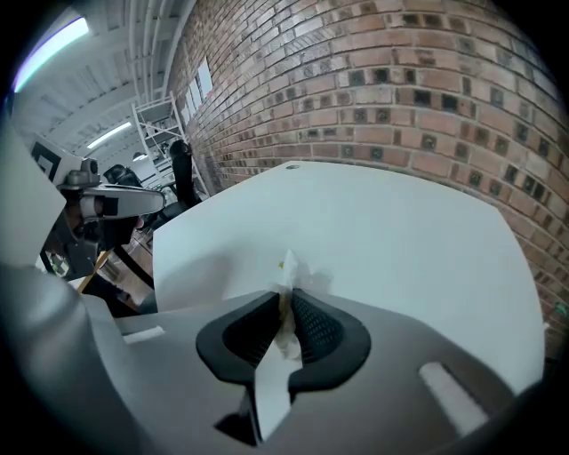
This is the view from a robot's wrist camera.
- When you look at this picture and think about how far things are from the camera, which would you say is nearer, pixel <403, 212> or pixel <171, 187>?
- pixel <403, 212>
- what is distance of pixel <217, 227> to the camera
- around 24.7 cm
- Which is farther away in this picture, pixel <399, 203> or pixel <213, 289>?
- pixel <399, 203>
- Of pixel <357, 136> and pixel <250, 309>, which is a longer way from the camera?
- pixel <357, 136>
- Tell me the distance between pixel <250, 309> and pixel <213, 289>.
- around 10.2 cm
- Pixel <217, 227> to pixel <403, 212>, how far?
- around 34.7 cm
